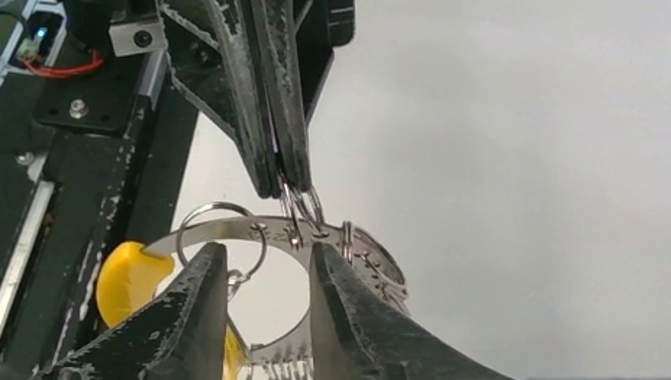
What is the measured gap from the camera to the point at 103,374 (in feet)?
0.236

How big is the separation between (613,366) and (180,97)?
0.360 m

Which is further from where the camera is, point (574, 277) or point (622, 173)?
point (622, 173)

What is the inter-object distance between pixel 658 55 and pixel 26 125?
525 mm

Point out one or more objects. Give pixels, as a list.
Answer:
- small split ring [222, 231]
- yellow key [125, 282]
- keyring [365, 260]

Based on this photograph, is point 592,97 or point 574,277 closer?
point 574,277

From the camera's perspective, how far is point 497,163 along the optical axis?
1.584 feet

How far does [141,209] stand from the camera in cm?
43.3

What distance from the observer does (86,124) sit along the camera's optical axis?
446mm

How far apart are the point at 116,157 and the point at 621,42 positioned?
438 millimetres

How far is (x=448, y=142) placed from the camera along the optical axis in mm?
487

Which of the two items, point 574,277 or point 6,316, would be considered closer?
point 6,316

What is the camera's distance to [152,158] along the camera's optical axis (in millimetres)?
455

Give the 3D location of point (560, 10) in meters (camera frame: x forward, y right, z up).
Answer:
(0.578, 0.200, 0.161)

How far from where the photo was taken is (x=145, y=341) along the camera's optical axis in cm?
8.6

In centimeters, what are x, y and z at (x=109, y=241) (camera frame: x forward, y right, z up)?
(41.0, -15.4, -3.5)

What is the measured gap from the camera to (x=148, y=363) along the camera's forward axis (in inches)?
3.07

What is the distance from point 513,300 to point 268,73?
1.084ft
